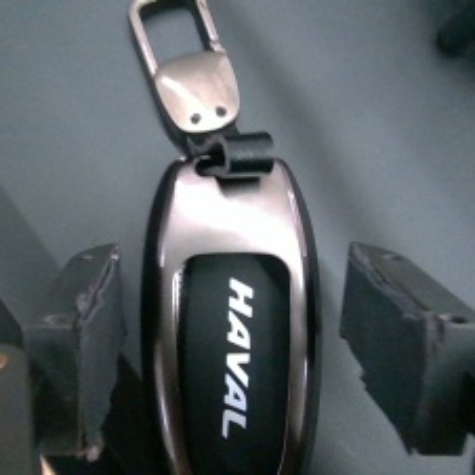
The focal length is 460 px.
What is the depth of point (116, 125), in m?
0.124
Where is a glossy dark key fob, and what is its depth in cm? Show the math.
Location: (230, 301)
Edge pixels: (146, 331), (318, 331)
Size in the image = 318 - 146 = 172 px
True size ~ 3.4 cm
Distance from the camera = focal length * true size / size in the image = 460 * 3.4 / 172 = 9.1 cm
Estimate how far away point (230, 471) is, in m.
0.087
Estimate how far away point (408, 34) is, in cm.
12.7
